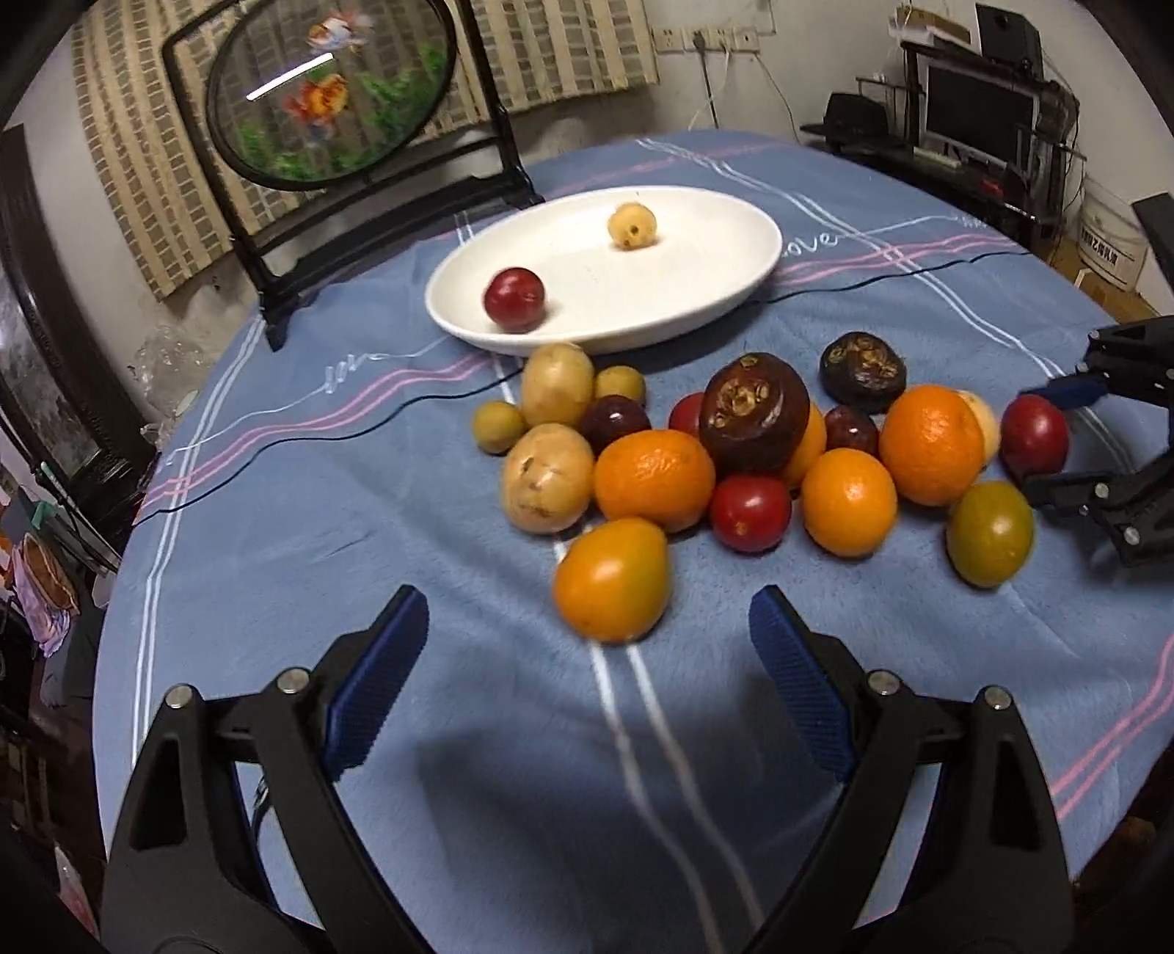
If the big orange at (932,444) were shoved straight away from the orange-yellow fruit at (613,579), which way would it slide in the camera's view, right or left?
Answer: right
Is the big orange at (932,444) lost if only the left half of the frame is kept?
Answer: yes
